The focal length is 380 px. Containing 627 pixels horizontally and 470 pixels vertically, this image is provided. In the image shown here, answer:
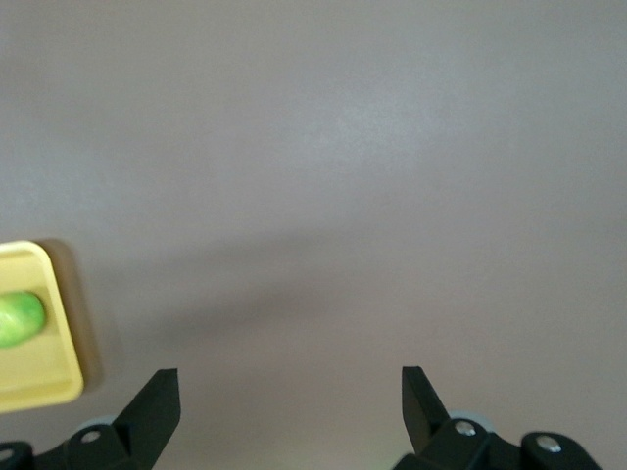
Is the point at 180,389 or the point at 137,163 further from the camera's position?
the point at 180,389

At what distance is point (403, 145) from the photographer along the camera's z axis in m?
0.569

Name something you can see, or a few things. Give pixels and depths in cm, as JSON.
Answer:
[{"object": "apple", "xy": [19, 319], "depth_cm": 54.3}]

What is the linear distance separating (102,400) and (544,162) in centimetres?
81.0

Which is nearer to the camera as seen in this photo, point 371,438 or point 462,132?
point 462,132

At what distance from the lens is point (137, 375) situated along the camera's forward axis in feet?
2.053

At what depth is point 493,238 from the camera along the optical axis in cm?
59.0

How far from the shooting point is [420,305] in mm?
607

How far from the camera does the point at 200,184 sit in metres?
0.578

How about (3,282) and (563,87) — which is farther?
(3,282)

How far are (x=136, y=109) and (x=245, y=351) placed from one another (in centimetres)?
41.1

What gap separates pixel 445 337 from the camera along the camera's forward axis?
24.20 inches

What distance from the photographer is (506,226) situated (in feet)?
1.925

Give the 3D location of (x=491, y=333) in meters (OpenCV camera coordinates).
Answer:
(0.285, 0.158, 0.613)

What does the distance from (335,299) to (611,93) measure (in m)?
0.514

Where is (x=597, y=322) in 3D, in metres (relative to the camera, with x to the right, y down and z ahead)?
(0.457, 0.140, 0.610)

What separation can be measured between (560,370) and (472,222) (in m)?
0.296

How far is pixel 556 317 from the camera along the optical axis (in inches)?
23.98
